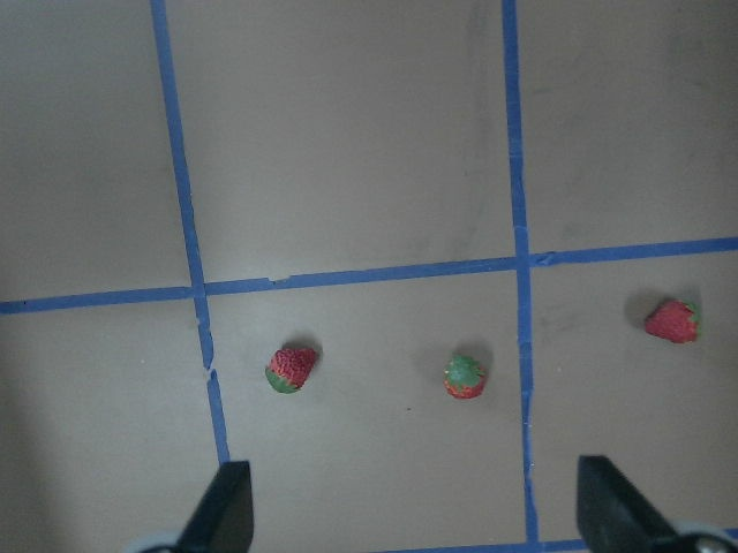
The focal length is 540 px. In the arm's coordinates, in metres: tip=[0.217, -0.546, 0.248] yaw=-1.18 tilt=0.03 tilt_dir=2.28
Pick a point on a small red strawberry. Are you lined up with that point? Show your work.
Small red strawberry: at (675, 322)
Spot straight below the gripper: (399, 317)
Offset right in the image ~ 0.193 m
Offset up in the image ~ -0.002 m
Image right, in the arm's axes = (cos(yaw), sin(yaw)) = (cos(-1.18), sin(-1.18)) = (0.381, -0.925)
Image up, in the arm's axes = (-sin(yaw), cos(yaw)) = (0.925, 0.381)
Move = offset right * image right + offset up * image up = 0.193 * (0.381, -0.925) + (-0.002) * (0.925, 0.381) = (0.072, -0.179) m
Goal = tip + move = (0.217, -0.546) + (0.072, -0.179) = (0.289, -0.725) m
Length of the move = sqrt(0.072**2 + (-0.179)**2) = 0.193 m
Lined up (within 0.02 m)? 0.193 >= 0.02, so no
